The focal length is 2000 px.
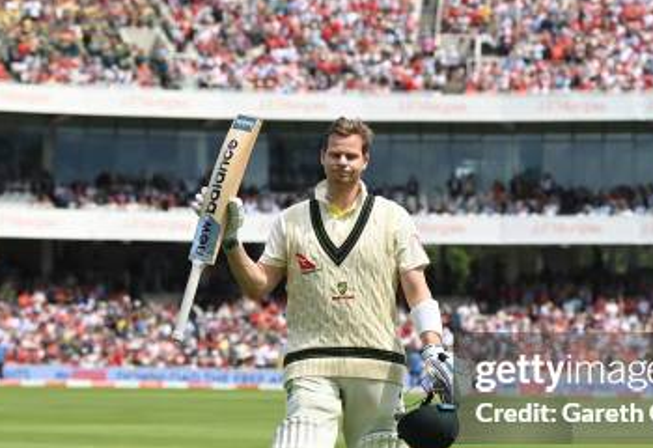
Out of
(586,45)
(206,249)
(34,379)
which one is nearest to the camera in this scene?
(206,249)

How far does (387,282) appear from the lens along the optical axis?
33.7 ft

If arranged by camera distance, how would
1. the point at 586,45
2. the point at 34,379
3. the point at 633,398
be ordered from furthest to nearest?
the point at 586,45
the point at 34,379
the point at 633,398

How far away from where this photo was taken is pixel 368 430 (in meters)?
10.2

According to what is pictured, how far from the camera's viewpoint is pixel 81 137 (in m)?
70.2

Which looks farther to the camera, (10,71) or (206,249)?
(10,71)

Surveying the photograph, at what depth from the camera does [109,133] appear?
2760 inches

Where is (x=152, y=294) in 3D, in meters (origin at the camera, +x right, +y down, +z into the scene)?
(-5.96, 2.39, 68.30)

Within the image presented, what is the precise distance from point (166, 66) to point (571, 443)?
4289 cm

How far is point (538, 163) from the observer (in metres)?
69.9

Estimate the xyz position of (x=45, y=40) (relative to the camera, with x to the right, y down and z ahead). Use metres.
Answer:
(-9.47, -6.19, 67.55)

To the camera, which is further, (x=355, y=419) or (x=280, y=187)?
(x=280, y=187)

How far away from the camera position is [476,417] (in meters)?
25.8

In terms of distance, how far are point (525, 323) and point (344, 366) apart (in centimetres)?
5465

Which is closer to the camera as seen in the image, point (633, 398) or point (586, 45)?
point (633, 398)

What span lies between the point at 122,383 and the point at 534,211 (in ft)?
56.6

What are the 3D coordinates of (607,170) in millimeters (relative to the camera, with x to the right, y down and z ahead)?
(9767, -1850, 69365)

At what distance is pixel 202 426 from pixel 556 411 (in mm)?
10617

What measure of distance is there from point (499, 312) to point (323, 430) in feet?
186

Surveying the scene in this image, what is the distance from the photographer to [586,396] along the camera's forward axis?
25.4 m

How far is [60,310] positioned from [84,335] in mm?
2140

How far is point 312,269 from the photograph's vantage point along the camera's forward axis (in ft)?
33.6

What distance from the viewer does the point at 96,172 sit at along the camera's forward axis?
70269mm
